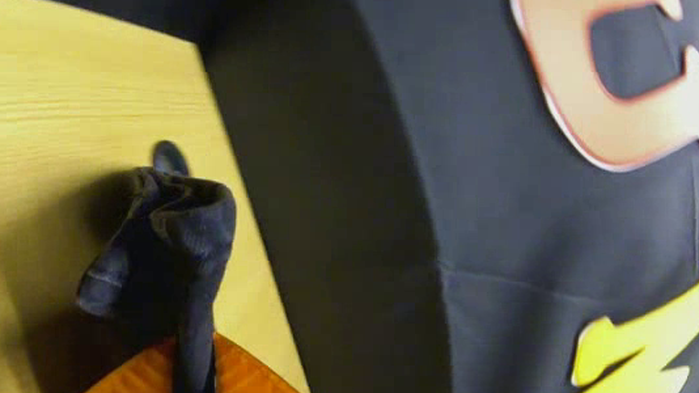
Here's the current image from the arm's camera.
In this image, the depth of point (157, 59) is roughly 29 cm.
The actual distance between point (254, 165) and point (295, 308) is close to 17 cm.
From point (479, 375) to point (414, 301) it is 13 cm.
The extra depth of point (479, 375) over point (420, 56) is 6 cm.
